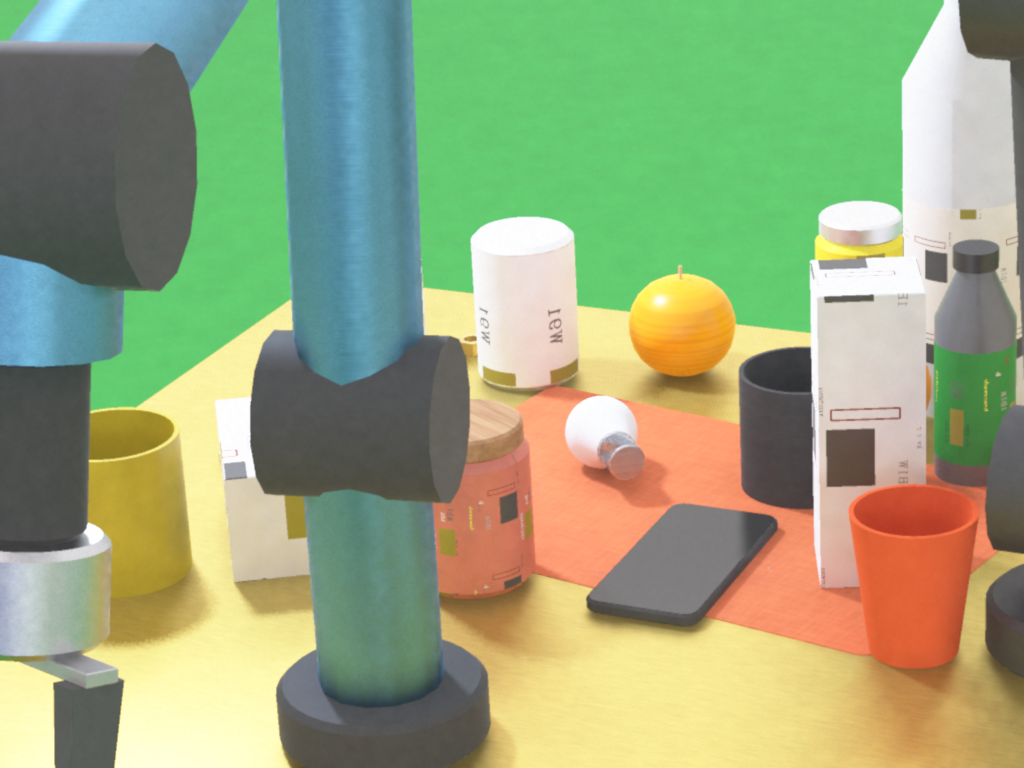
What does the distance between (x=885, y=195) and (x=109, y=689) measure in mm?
3542

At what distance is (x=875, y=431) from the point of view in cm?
184.5

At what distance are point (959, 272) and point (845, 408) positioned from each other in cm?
18.7

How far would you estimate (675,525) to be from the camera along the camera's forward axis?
196.3cm

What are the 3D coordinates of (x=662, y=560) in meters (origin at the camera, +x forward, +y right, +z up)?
(1.916, 0.094, -0.111)

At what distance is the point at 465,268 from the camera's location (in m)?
4.39

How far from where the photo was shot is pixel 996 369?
78.16 inches

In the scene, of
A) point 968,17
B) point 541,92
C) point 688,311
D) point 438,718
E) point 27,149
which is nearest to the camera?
point 27,149

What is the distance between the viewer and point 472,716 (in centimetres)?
170.5

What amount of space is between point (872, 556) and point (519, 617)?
237 mm

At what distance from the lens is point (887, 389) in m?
1.83

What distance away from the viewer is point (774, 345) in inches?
89.32

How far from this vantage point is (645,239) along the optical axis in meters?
4.47

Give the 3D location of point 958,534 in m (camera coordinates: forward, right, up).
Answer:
(1.746, 0.255, -0.086)

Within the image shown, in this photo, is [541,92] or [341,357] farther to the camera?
[541,92]

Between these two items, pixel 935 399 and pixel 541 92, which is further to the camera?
pixel 541 92

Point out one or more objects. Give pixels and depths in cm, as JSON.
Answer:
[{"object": "bulb", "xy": [605, 437], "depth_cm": 203.5}, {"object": "jar", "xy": [488, 510], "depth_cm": 187.1}]

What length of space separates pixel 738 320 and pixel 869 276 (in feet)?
7.57
